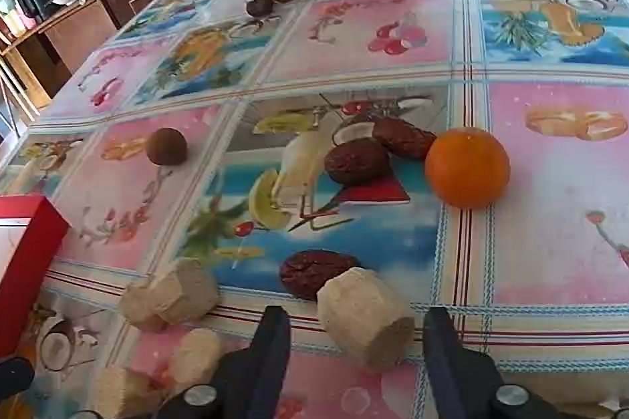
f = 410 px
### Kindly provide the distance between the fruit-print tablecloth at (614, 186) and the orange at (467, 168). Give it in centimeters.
7 centimeters

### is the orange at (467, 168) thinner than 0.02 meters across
no

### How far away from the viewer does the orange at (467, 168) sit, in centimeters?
15 centimeters

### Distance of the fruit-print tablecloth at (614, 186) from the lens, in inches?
6 inches

